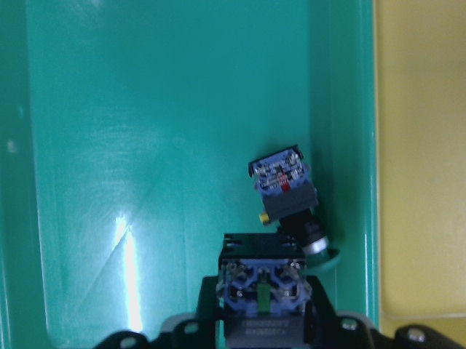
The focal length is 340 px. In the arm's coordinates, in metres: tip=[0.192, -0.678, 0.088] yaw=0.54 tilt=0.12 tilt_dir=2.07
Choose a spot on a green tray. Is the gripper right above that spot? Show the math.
Green tray: at (138, 110)
Where the gripper would land: (251, 256)
Offset right in the image ~ -0.076 m
Offset up in the image ~ 0.104 m
Image right, in the arm's axes = (cos(yaw), sin(yaw)) = (cos(0.54), sin(0.54)) = (0.858, 0.514)
Image up, in the arm's axes = (-sin(yaw), cos(yaw)) = (-0.514, 0.858)
Move = offset right * image right + offset up * image up = -0.076 * (0.858, 0.514) + 0.104 * (-0.514, 0.858) = (-0.119, 0.050) m
New position = tip + move = (0.192, -0.678) + (-0.119, 0.050) = (0.073, -0.628) m
Distance to move = sqrt((-0.119)**2 + 0.050**2) = 0.129 m
Lined up (within 0.02 m)? 0.129 >= 0.02, so no
